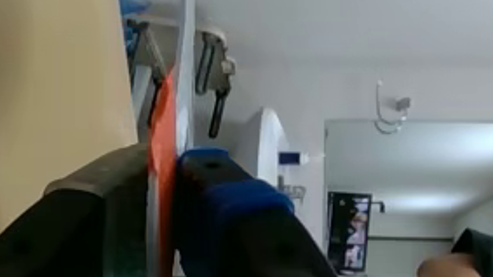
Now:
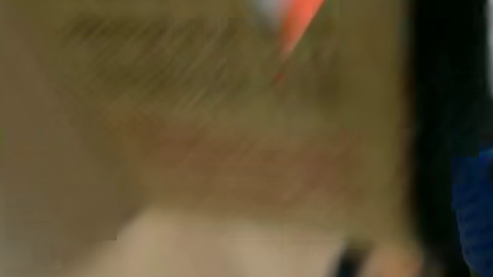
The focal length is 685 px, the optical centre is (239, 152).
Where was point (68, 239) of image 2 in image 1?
out of view
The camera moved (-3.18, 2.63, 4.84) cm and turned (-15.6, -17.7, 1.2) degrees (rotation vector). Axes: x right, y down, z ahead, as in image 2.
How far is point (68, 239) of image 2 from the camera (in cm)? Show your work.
In image 1: out of view, so can't triangulate
Depth: about 22.2 cm
